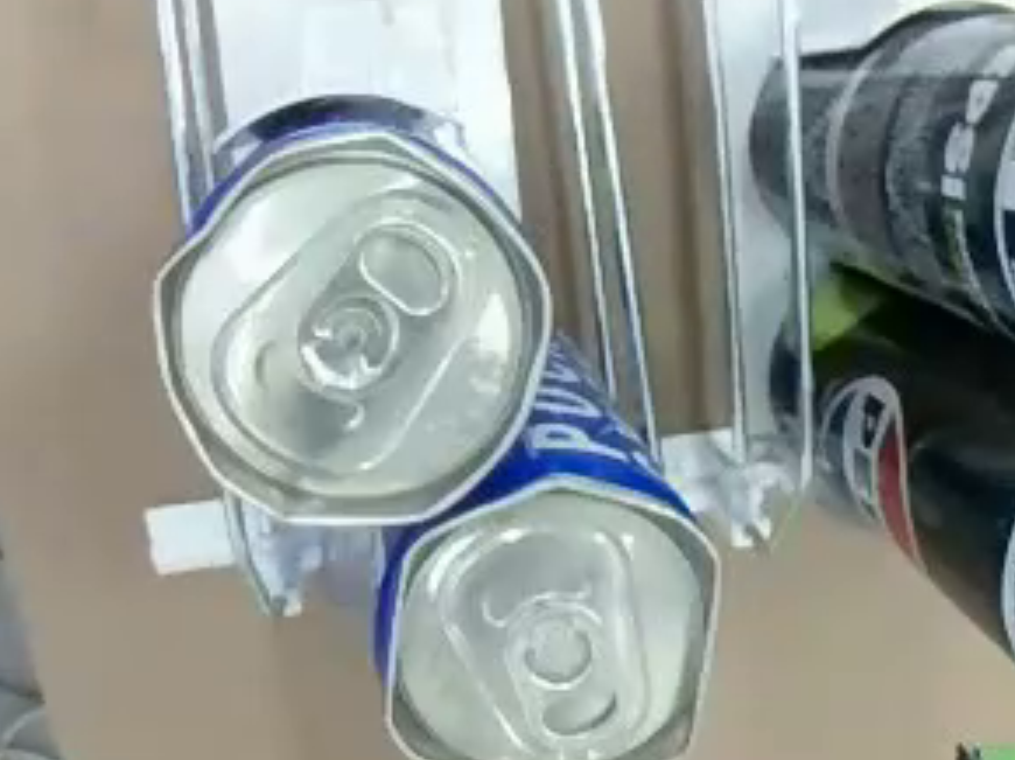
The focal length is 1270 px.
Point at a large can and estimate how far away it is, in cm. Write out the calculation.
Pixel: (351, 306)
Opposite edges: (253, 503), (450, 160)
Size in the image = sqrt((450 - 253)^2 + (503 - 160)^2) = 396 px
True size ≈ 5.2 cm
Distance = focal length * true size / size in the image = 1270 * 5.2 / 396 = 16.7 cm
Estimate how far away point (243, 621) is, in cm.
32.6
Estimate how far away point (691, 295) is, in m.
0.312
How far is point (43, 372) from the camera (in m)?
0.298
